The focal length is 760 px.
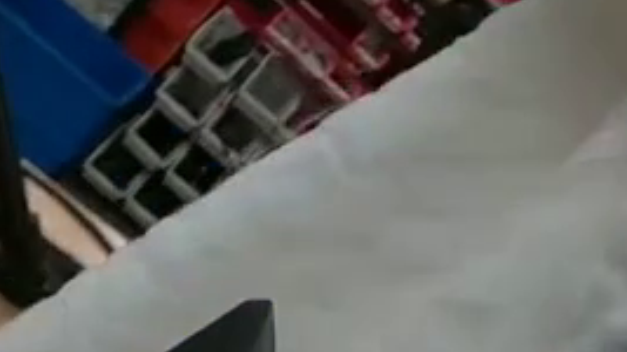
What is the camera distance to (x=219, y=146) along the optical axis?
7.327ft

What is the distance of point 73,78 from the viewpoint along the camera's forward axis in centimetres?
218.4

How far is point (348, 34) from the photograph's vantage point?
218.0 centimetres

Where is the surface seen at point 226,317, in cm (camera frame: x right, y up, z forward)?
(-1.1, -1.8, 9.7)

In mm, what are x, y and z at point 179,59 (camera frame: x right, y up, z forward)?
(-382, 333, 2225)

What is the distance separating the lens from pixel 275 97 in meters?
2.208

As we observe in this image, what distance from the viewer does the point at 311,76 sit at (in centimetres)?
219.1

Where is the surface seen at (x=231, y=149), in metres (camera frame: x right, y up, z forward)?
(-0.236, 0.077, 2.238)

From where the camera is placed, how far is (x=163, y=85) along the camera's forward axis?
7.368ft

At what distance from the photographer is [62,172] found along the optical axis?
2.267 m

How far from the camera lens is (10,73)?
2197 millimetres

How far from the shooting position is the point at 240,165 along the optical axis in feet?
7.318
